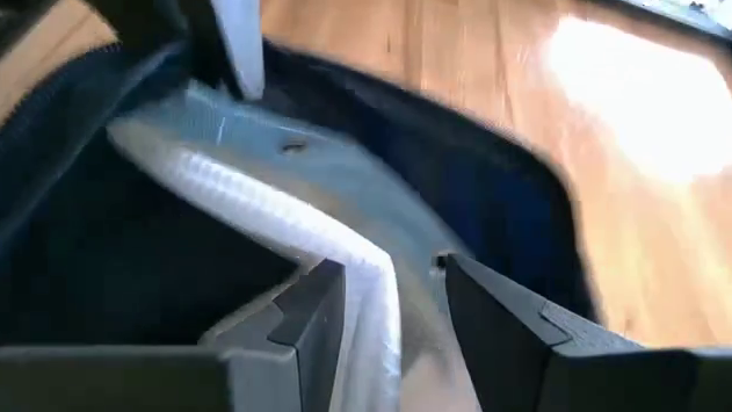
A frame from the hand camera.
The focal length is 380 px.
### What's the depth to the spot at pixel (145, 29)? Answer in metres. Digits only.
0.101

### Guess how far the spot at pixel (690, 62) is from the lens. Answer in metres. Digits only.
0.482

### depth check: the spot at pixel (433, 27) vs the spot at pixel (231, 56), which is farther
spot at pixel (433, 27)

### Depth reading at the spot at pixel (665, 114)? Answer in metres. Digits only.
0.397

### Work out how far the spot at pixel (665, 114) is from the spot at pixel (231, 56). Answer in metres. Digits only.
0.466

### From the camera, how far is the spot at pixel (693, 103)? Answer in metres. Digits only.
0.427

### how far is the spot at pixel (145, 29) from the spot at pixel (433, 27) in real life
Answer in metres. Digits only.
0.315

